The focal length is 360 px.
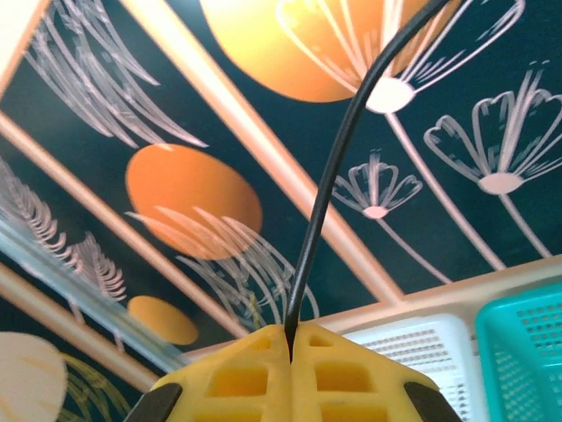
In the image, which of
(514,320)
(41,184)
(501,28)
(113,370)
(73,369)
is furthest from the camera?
(113,370)

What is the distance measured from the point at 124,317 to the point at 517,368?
0.784 meters

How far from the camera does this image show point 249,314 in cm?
71.3

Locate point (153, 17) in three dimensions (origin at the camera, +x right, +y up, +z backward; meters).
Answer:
(-0.143, 0.216, -0.397)

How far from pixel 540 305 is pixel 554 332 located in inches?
1.81

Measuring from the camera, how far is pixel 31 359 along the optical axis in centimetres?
70.4

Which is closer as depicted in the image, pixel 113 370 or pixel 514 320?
pixel 514 320

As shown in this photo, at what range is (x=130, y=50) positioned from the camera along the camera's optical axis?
43.0cm

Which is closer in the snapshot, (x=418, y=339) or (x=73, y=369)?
(x=418, y=339)

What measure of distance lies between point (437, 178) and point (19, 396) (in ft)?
2.709

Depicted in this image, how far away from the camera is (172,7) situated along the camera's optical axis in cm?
38.6

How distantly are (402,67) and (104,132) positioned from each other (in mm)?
416

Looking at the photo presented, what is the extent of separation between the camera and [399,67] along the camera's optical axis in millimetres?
363

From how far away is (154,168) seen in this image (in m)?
0.538

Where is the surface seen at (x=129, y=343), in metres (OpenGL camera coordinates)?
(-0.365, -0.320, -0.853)

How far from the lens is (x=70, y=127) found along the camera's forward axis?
1.755ft

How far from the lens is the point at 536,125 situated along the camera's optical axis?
1.184ft
